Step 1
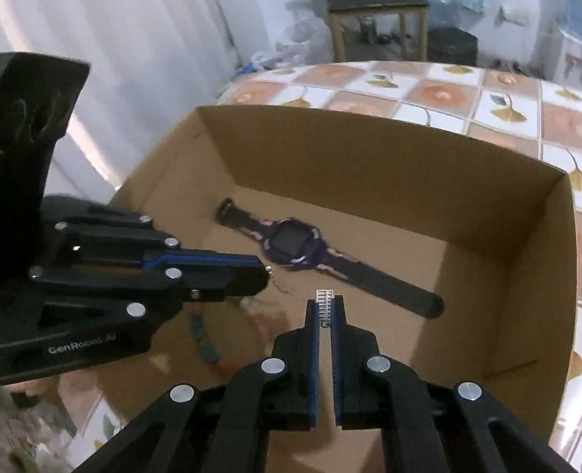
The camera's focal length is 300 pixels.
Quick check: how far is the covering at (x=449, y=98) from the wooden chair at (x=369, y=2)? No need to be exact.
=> Roughly 34 inches in a straight line.
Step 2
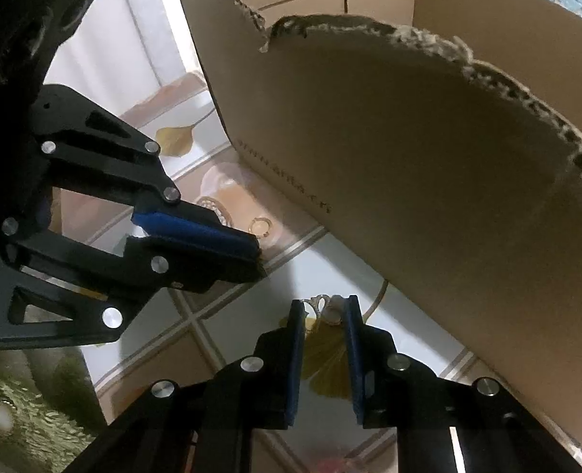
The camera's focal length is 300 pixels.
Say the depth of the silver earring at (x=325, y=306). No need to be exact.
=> It's roughly 5 inches from the lens.
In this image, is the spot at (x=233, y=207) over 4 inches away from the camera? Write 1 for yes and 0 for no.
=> 1
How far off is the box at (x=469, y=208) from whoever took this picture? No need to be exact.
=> Maybe 2 inches.
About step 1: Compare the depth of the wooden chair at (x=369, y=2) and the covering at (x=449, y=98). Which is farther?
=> The wooden chair is further.
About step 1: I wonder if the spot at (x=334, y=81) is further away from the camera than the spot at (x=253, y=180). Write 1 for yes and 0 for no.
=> 1
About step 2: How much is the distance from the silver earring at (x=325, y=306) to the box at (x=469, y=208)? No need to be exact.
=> ~3 inches
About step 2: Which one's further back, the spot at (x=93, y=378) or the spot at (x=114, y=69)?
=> The spot at (x=114, y=69), I'd say.
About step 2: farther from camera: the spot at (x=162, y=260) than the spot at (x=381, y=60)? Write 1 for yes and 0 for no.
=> 1
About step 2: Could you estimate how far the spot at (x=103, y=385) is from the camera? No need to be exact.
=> Roughly 5 inches from the viewpoint.
